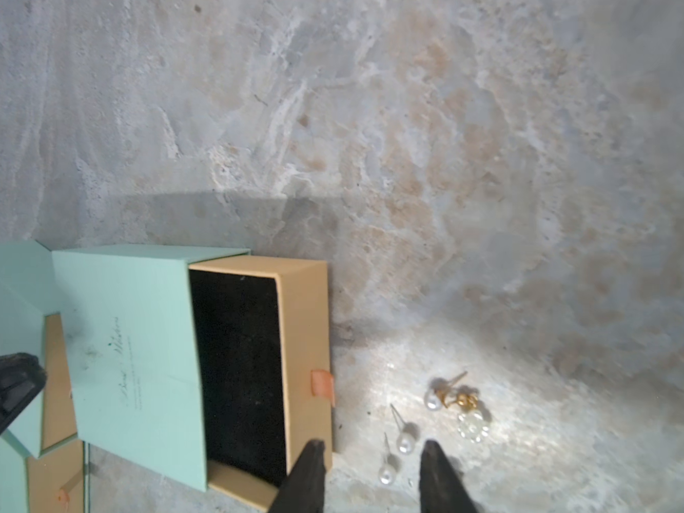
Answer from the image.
[request] Find which of the surface at (144, 380) and the earrings at (405, 443) lies farther from the camera.
[reply] The surface at (144, 380)
[request] Find which of the surface at (648, 356) and the mint box at (134, 360) lies farther from the camera.
[reply] The mint box at (134, 360)
[request] Find which of the table at (490, 169) and the surface at (175, 437) lies farther from the camera.
[reply] The surface at (175, 437)
